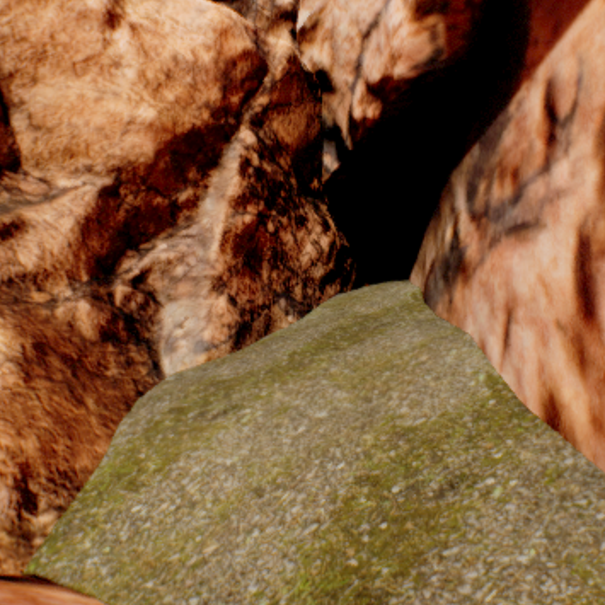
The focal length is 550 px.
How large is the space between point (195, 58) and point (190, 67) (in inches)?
6.0

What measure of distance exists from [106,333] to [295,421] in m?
3.23

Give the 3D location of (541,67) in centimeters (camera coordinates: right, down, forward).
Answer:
(258, -254, 544)

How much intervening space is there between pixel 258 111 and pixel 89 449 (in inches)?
215

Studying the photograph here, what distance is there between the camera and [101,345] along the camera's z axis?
7837mm

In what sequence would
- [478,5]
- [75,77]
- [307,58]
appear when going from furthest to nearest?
[307,58] > [75,77] > [478,5]

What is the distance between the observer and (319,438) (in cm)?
595

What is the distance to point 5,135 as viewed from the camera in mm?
7198

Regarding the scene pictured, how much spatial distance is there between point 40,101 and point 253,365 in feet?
15.2

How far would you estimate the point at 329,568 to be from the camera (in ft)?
14.5

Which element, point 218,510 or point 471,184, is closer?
point 218,510

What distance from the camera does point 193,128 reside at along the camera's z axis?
8.09 meters

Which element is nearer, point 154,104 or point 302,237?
point 154,104

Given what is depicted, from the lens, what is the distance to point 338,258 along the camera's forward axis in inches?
451

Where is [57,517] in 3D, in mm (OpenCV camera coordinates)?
(-2431, 2086, 6003)

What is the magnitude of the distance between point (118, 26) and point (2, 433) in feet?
17.0

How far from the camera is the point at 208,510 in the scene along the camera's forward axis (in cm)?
555

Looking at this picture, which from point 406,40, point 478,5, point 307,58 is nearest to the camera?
point 478,5

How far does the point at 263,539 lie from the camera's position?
4955 millimetres

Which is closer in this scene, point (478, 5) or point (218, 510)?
point (218, 510)

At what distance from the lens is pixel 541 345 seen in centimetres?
519

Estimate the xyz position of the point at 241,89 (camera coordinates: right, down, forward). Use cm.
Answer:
(-96, -340, 834)

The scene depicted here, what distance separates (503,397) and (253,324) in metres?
4.86
